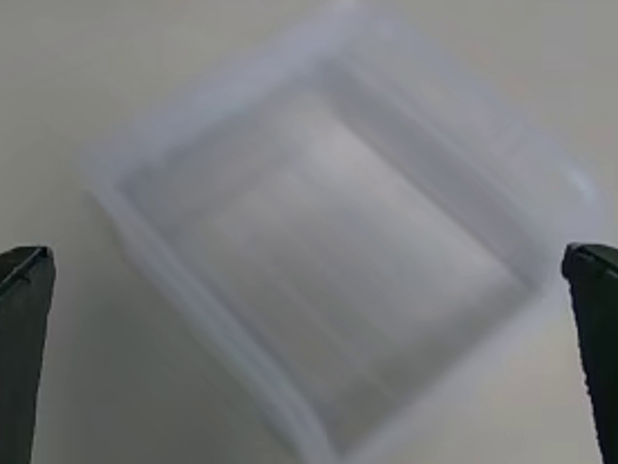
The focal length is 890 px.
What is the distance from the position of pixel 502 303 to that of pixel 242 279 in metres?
0.07

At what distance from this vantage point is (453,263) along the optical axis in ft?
0.87

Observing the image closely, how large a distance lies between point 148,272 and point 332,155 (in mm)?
72

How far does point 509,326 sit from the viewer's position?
0.833ft

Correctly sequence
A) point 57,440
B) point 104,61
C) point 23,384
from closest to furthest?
point 23,384, point 57,440, point 104,61

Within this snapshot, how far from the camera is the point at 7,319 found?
103mm

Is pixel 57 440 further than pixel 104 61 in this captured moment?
No

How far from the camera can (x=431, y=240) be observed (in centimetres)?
27.0

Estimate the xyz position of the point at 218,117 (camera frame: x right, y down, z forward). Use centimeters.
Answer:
(-3.1, -3.9, 29.6)

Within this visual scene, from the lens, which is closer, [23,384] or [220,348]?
[23,384]

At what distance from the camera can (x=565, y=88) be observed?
12.06 inches

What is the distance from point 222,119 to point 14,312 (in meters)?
0.20

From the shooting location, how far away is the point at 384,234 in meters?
0.27

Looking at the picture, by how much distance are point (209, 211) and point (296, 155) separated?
0.04 metres

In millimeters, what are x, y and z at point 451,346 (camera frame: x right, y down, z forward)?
(39, 32, 250)

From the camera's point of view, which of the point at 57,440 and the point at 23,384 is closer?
the point at 23,384

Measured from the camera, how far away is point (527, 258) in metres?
0.26

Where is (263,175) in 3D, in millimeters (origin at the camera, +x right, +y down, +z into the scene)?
(-15, -18, 284)

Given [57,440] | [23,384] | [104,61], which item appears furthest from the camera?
[104,61]

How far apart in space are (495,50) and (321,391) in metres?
0.15

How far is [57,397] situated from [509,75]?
0.18 metres

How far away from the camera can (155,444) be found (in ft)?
0.76

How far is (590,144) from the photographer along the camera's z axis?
292mm
